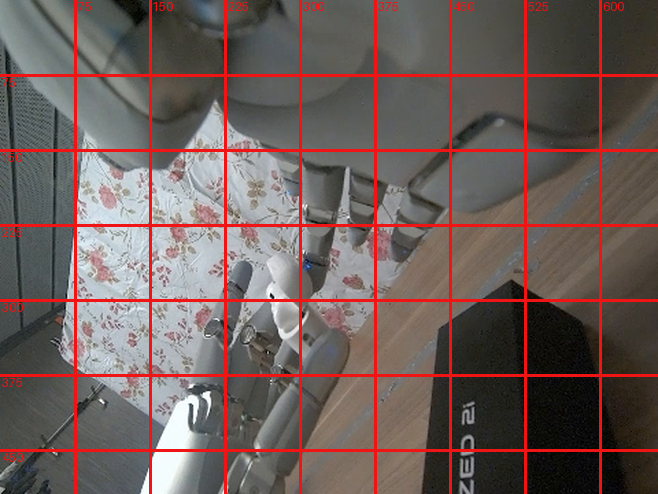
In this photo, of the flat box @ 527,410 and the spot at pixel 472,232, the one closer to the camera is the flat box @ 527,410.
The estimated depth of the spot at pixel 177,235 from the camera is 75.8 centimeters.
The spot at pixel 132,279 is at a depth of 83.7 centimeters.
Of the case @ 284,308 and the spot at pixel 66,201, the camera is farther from the spot at pixel 66,201.
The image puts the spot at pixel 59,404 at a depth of 149.2 centimeters.
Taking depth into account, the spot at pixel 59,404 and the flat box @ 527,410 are 216.0 centimeters apart.
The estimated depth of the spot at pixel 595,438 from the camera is 18.2 centimeters.
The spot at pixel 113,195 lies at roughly 75.2 centimeters from the camera.
